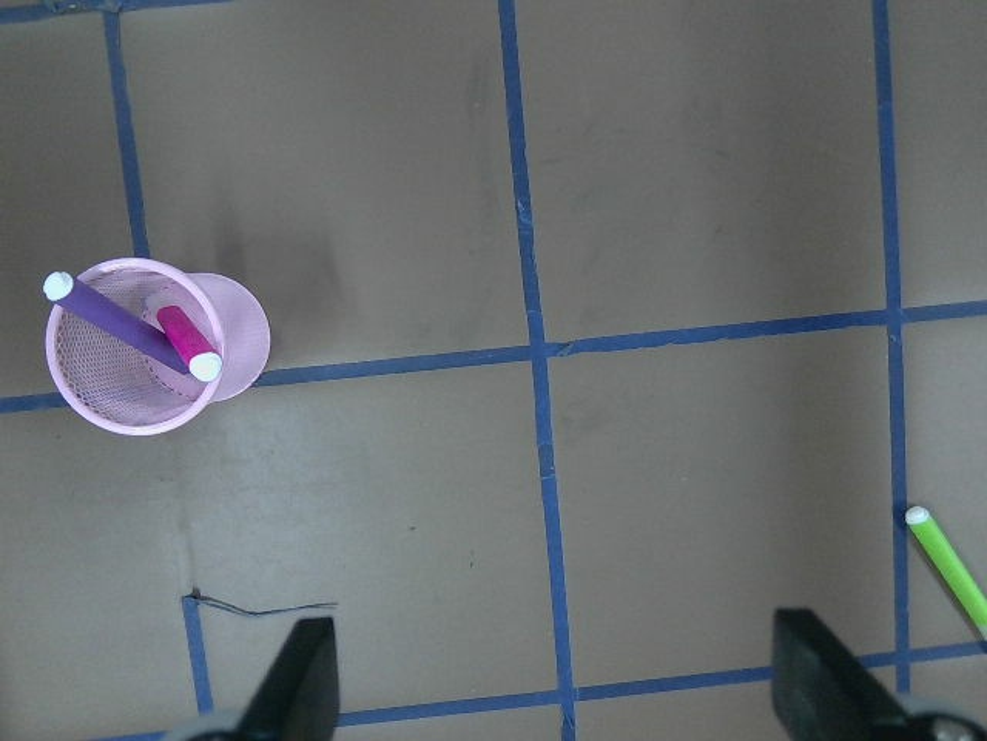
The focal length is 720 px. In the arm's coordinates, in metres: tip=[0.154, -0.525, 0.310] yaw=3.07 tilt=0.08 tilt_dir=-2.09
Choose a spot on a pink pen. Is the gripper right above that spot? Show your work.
Pink pen: at (204, 362)
Where the gripper would land: (501, 437)
Offset right in the picture ≈ -0.150 m
Offset up in the picture ≈ 0.056 m
Picture right, in the arm's axes = (cos(yaw), sin(yaw)) = (cos(3.07), sin(3.07)) = (-0.997, 0.072)
Picture up, in the arm's axes = (-sin(yaw), cos(yaw)) = (-0.072, -0.997)
Move = offset right × picture right + offset up × picture up = -0.150 × (-0.997, 0.072) + 0.056 × (-0.072, -0.997) = (0.146, -0.067) m
Goal = tip + move = (0.154, -0.525) + (0.146, -0.067) = (0.300, -0.592) m
Distance to move = √(0.146² + (-0.067)²) = 0.161 m
Lined up (within 0.02 m)? 0.161 ≥ 0.02, so no
